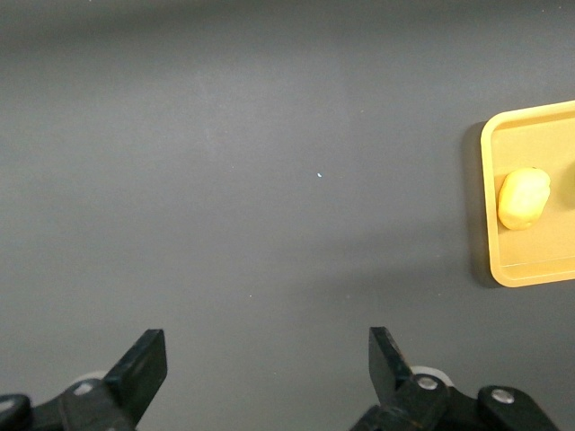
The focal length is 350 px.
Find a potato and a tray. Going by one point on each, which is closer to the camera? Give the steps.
Potato: pixel (523, 199), depth ≈ 48.5 cm
Tray: pixel (530, 271), depth ≈ 53.9 cm
Depths: 48.5 < 53.9
Closer: potato
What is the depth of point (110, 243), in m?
0.562
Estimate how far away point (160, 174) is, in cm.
54.3
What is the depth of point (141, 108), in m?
0.527
